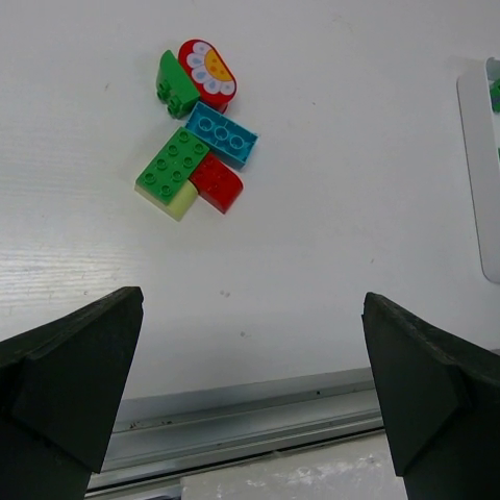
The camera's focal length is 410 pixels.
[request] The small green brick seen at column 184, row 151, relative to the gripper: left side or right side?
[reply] left
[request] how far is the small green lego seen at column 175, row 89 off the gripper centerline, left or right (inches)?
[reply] left by 2.9
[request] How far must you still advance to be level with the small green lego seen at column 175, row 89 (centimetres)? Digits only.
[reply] 24.8
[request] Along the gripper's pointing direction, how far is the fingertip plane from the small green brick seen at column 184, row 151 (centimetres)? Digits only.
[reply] 20.5
